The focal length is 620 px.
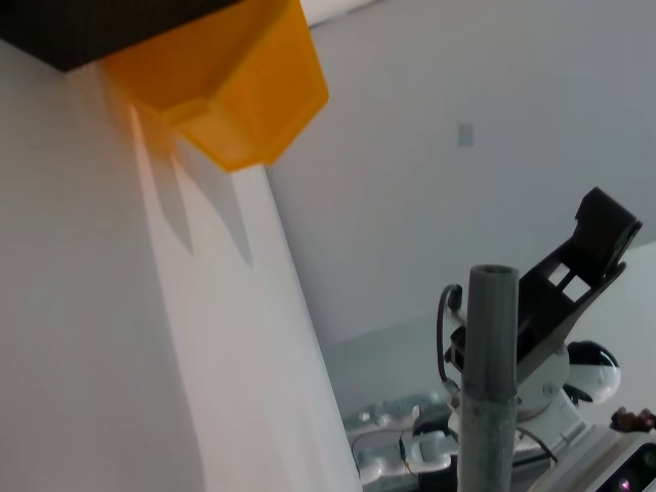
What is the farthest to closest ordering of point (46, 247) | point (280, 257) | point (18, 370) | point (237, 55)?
1. point (280, 257)
2. point (237, 55)
3. point (46, 247)
4. point (18, 370)

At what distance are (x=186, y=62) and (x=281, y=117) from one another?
12.5 centimetres

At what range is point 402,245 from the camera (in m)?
0.797

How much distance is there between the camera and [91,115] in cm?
34.2

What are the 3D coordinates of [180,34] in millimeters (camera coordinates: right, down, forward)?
(-77, -119, 348)

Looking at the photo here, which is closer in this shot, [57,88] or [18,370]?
[18,370]

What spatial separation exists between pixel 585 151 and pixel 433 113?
191 mm

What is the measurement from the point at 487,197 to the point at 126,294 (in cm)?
56.9

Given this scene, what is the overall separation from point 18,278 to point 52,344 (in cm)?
2.8

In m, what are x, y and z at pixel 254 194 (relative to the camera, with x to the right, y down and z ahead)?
(-0.073, -0.060, 0.693)

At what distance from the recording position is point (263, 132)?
0.466 m

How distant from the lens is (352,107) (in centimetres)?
80.4

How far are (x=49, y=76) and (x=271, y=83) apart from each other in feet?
0.622

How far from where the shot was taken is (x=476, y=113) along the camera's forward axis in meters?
0.786

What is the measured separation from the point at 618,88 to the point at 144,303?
0.669 m

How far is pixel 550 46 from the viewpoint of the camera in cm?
77.6

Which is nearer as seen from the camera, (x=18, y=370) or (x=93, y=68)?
(x=18, y=370)

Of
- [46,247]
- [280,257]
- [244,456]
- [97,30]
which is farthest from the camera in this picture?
[280,257]

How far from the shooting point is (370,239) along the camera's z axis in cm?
80.1

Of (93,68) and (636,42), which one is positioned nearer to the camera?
(93,68)

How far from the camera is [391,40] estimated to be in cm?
79.9

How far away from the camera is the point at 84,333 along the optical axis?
0.265 m

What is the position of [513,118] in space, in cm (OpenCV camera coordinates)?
(23.9, -16.2, 78.1)
